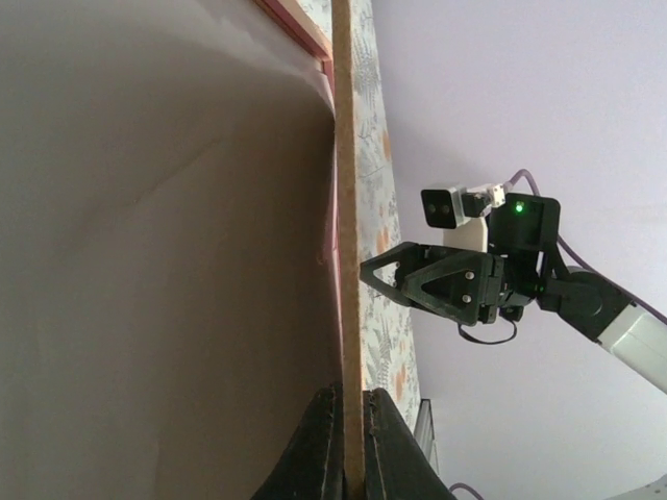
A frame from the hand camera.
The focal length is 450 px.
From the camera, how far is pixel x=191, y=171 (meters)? 0.207 m
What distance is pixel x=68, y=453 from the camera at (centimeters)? 13.4 cm
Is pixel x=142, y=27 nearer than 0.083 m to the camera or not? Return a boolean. False
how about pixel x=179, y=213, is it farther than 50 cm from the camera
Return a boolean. False
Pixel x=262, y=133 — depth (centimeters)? 27.8 cm
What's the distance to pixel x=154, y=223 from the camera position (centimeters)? 18.1 cm
